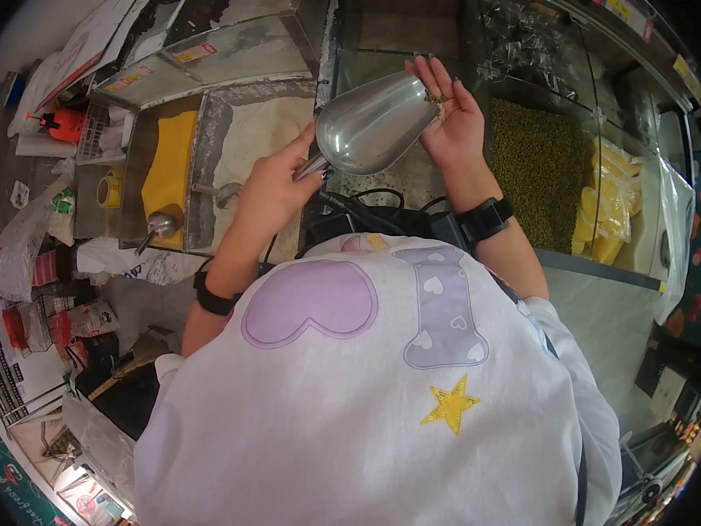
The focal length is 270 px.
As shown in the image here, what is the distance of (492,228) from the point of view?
0.855ft

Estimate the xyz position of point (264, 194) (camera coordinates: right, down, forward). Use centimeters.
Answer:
(-8.1, -6.5, 24.1)

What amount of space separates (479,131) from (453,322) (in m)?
0.231

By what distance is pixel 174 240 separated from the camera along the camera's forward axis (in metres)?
0.628

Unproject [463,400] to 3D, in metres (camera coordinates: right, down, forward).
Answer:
(0.064, 0.077, 0.128)

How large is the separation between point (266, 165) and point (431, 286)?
0.617 ft

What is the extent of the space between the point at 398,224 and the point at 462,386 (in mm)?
211

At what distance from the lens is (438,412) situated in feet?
0.410

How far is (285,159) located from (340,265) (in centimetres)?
13.7

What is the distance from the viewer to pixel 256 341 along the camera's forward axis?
14.4cm

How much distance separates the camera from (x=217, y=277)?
25.3 centimetres

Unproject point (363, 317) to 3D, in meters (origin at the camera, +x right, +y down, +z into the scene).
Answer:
(0.007, 0.031, 0.151)

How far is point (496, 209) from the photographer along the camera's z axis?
25.5 centimetres

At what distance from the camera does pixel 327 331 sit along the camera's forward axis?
147mm

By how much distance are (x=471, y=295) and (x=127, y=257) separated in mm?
1569

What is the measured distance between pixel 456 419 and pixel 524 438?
0.146 ft

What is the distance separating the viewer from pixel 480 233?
270mm

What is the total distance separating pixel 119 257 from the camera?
1069 mm
